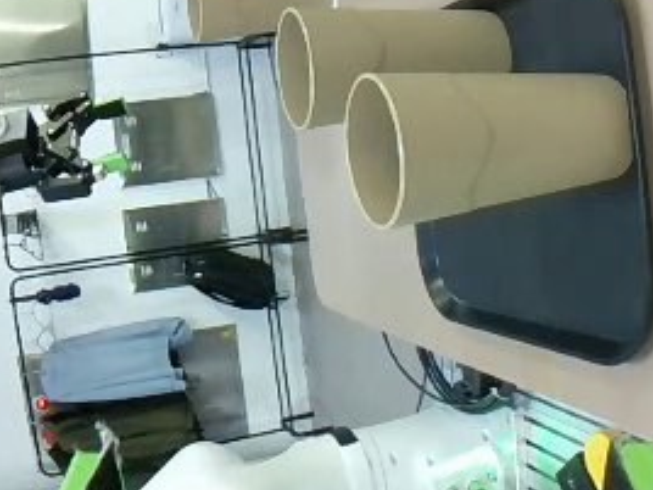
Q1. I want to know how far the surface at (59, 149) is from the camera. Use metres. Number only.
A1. 0.953

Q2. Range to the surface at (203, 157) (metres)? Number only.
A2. 4.384

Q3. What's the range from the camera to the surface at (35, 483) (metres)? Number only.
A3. 4.172

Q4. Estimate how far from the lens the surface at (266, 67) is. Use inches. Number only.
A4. 176.2

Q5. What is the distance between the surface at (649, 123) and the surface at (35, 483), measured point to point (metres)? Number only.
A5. 4.229

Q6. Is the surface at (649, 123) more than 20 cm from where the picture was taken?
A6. yes

